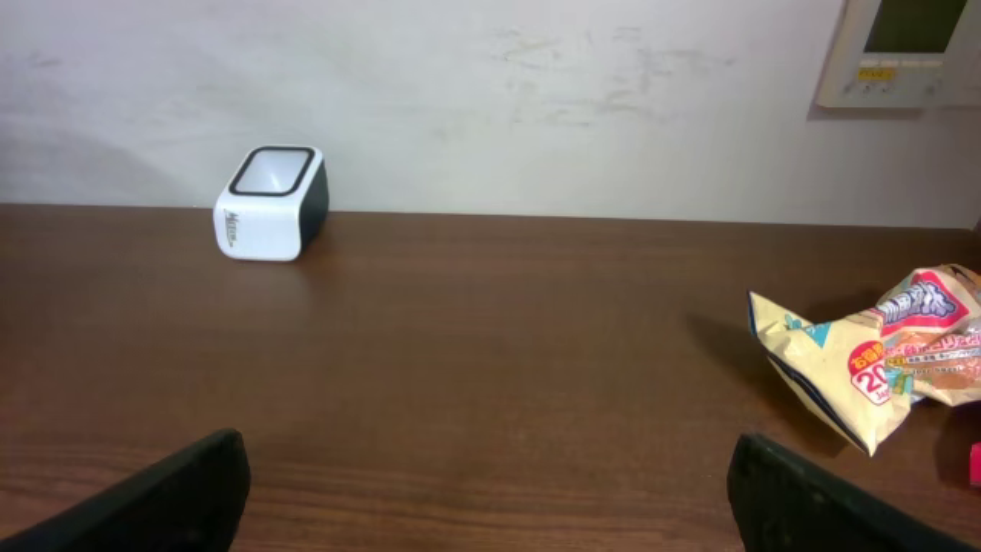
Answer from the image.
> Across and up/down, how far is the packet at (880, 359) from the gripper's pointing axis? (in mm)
Right by 240 mm; down by 102 mm
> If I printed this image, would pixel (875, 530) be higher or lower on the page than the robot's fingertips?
Lower
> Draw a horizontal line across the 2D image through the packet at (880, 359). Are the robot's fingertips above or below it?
Below
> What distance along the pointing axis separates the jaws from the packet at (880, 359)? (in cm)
18.3 cm
